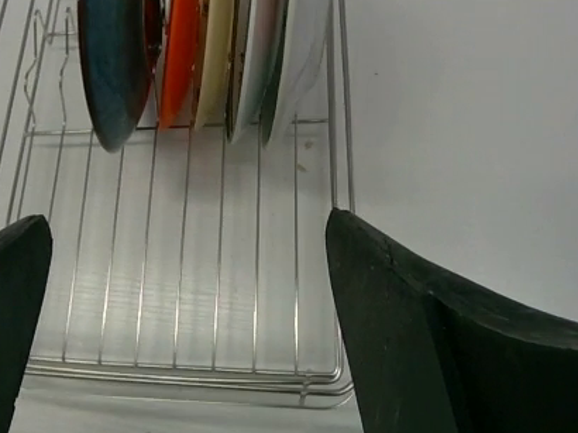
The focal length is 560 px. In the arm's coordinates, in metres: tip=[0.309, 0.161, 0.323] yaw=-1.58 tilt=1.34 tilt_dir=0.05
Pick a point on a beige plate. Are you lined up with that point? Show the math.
Beige plate: at (213, 28)
Spot straight below the gripper: (301, 353)
Offset right in the image: about -0.028 m
Offset up in the image: about 0.189 m
Image right, in the arm's axes = (cos(yaw), sin(yaw)) = (cos(-1.58), sin(-1.58)) = (-0.009, -1.000)
Image up, in the arm's axes = (-sin(yaw), cos(yaw)) = (1.000, -0.009)
Move = offset right * image right + offset up * image up = -0.028 * (-0.009, -1.000) + 0.189 * (1.000, -0.009) = (0.189, 0.026) m
New position = tip + move = (0.309, 0.161) + (0.189, 0.026) = (0.498, 0.187) m
Length of the move = sqrt(0.189^2 + 0.026^2) = 0.191 m
Lined up (within 0.02 m)? 0.191 >= 0.02, so no
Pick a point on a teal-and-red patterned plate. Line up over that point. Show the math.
Teal-and-red patterned plate: at (114, 7)
Spot straight below the gripper: (301, 353)
Offset right in the image: about -0.081 m
Offset up in the image: about 0.185 m
Image right, in the arm's axes = (cos(yaw), sin(yaw)) = (cos(-1.58), sin(-1.58)) = (-0.009, -1.000)
Image up, in the arm's axes = (-sin(yaw), cos(yaw)) = (1.000, -0.009)
Move = offset right * image right + offset up * image up = -0.081 * (-0.009, -1.000) + 0.185 * (1.000, -0.009) = (0.186, 0.079) m
New position = tip + move = (0.309, 0.161) + (0.186, 0.079) = (0.495, 0.240) m
Length of the move = sqrt(0.186^2 + 0.079^2) = 0.202 m
Lined up before the move (within 0.02 m)? 0.202 >= 0.02, so no
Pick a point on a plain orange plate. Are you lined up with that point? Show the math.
Plain orange plate: at (181, 35)
Spot straight below the gripper: (301, 353)
Offset right in the image: about -0.051 m
Offset up in the image: about 0.191 m
Image right, in the arm's axes = (cos(yaw), sin(yaw)) = (cos(-1.58), sin(-1.58)) = (-0.009, -1.000)
Image up, in the arm's axes = (-sin(yaw), cos(yaw)) = (1.000, -0.009)
Move = offset right * image right + offset up * image up = -0.051 * (-0.009, -1.000) + 0.191 * (1.000, -0.009) = (0.191, 0.049) m
New position = tip + move = (0.309, 0.161) + (0.191, 0.049) = (0.500, 0.210) m
Length of the move = sqrt(0.191^2 + 0.049^2) = 0.197 m
Lined up (within 0.02 m)? 0.197 >= 0.02, so no
